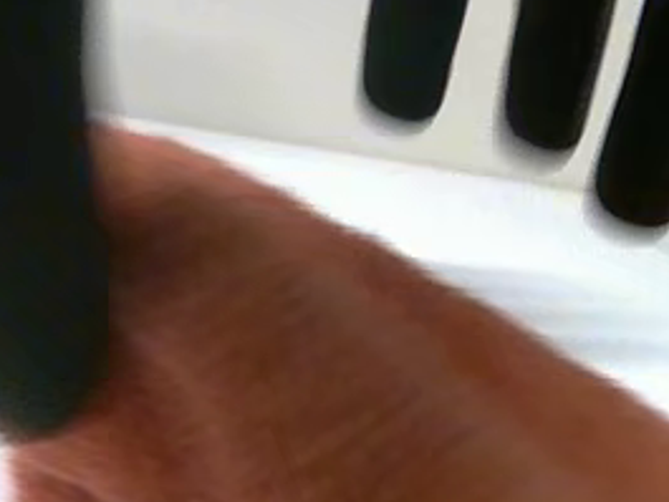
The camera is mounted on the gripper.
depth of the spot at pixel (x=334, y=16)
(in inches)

It's 25 inches away.

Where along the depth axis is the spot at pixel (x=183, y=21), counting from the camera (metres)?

Close to 0.59 metres.

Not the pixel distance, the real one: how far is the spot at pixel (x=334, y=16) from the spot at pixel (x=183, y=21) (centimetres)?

I'd say 10 centimetres.

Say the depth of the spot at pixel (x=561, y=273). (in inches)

20 inches, roughly.

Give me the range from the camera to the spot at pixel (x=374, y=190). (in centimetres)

Around 58 centimetres.

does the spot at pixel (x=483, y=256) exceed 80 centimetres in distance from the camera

no

